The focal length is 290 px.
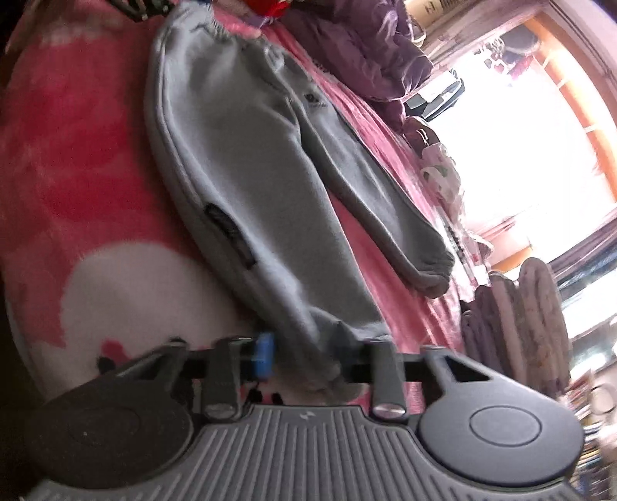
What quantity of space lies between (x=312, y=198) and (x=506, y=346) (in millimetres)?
383

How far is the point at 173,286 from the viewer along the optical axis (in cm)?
13.7

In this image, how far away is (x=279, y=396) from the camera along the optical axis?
0.147 meters

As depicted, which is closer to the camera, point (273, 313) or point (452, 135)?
point (273, 313)

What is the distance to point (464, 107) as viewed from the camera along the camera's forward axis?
2629mm

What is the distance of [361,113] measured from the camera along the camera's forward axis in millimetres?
609

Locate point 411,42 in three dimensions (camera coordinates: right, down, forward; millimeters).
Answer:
(365, -750, 724)

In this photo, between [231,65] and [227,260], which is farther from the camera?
[231,65]

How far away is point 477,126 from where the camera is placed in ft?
8.725

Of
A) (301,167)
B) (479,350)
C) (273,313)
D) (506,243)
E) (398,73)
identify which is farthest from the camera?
(506,243)

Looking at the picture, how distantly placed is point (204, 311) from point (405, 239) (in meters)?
0.288

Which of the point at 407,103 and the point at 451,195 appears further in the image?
the point at 407,103

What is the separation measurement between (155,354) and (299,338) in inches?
2.72

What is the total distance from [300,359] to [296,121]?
23.3cm

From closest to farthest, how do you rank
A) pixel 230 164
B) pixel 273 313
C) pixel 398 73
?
pixel 273 313 → pixel 230 164 → pixel 398 73

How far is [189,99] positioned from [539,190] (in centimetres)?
376.0

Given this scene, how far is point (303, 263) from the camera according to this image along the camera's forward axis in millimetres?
209

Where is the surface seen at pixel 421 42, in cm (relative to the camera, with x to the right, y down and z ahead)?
(63.6, -119.3, 113.4)

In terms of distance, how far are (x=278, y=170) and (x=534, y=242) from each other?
12.425ft

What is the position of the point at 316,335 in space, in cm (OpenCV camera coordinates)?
(0.5, 3.5, 13.1)

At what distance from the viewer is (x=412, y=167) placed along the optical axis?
2.277ft

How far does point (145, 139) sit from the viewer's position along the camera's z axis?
0.161m

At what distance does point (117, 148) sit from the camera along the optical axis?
0.466 feet
